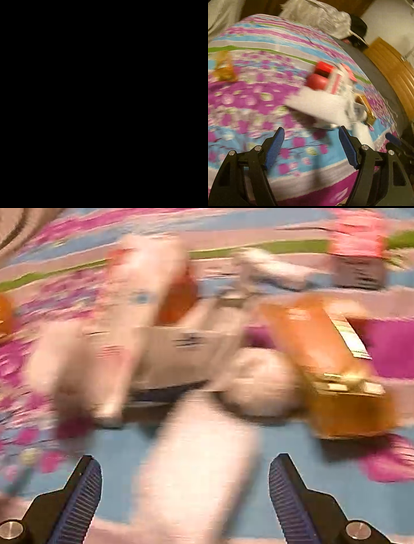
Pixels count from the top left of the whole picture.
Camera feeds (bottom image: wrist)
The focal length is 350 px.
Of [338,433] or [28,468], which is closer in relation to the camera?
[338,433]

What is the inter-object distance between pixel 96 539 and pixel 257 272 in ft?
0.87

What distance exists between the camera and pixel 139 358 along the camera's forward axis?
20.4 cm

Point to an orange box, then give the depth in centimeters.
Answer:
(334,360), 18.7 centimeters

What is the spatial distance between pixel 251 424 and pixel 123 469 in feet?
0.27

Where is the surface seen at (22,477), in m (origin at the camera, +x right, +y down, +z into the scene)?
(-0.127, 0.071, 0.214)

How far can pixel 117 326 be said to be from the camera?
0.728 feet

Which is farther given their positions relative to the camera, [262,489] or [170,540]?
[262,489]

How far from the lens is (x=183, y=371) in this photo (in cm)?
20.7

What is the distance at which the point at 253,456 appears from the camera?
179 millimetres

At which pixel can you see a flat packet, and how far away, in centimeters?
(197, 479), 16.8 centimeters

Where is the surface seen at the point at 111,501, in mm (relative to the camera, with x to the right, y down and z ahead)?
(-56, 75, 194)

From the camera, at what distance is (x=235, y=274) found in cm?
34.5

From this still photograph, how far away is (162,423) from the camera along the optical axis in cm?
22.3

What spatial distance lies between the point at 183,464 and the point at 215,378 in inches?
2.34

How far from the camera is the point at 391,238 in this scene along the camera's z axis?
13.62 inches

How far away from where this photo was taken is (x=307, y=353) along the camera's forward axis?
0.19 metres

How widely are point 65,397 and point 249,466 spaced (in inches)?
4.86

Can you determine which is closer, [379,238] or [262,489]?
[262,489]
